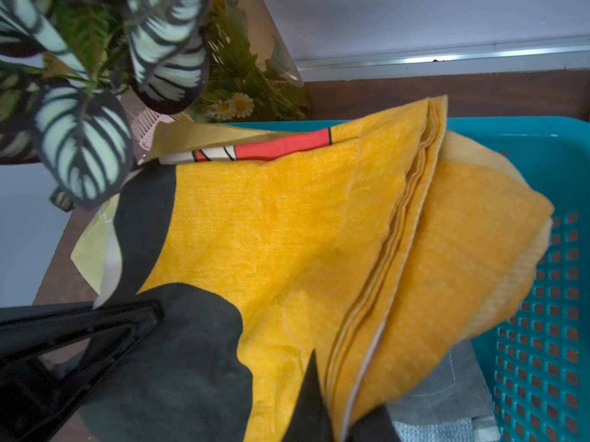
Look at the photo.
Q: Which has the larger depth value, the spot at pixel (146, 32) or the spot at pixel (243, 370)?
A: spot at pixel (243, 370)
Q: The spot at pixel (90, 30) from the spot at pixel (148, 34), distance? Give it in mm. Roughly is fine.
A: 30
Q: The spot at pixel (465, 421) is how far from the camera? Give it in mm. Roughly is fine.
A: 159
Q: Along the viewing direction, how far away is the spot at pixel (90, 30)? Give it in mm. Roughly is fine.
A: 116
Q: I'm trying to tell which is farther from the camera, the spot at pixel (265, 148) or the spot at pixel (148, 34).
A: spot at pixel (265, 148)
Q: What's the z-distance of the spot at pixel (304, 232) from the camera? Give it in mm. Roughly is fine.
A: 156
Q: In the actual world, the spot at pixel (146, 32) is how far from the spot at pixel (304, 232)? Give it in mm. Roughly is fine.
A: 114
